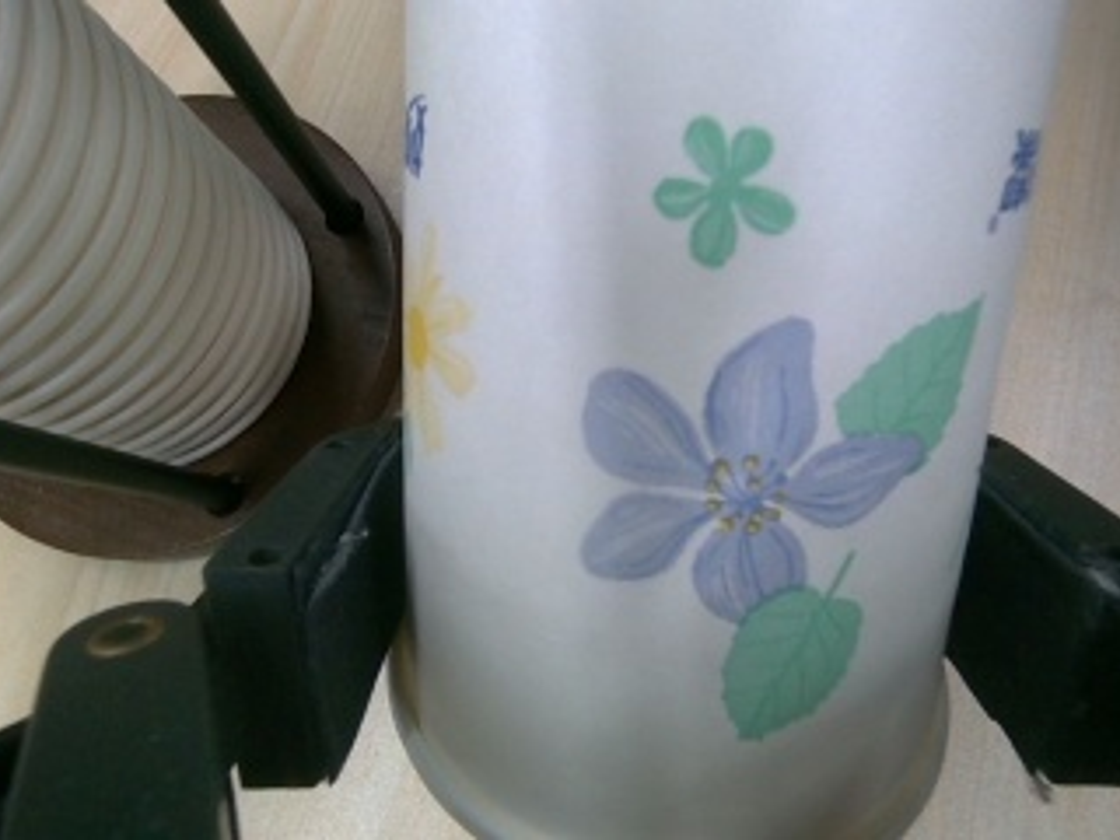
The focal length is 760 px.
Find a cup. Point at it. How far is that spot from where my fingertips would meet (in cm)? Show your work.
Where the fingertips would meet: pixel (646, 471), depth ≈ 11.4 cm
Cup: pixel (722, 180), depth ≈ 4.5 cm
Forward = object depth − fingertip depth = 4.5 − 11.4 = -6.9 cm
Right of the fingertips ≈ -0.1 cm
Down from the fingertips ≈ -2.2 cm
Distance = √(forward² + right² + down²) = √((-6.9)² + (-0.1)² + (-2.2)²) = 7.2 cm
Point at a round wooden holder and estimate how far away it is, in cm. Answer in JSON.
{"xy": [341, 393], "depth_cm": 15.7}
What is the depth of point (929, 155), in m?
0.045
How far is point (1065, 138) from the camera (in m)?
0.176
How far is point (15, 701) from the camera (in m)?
0.157
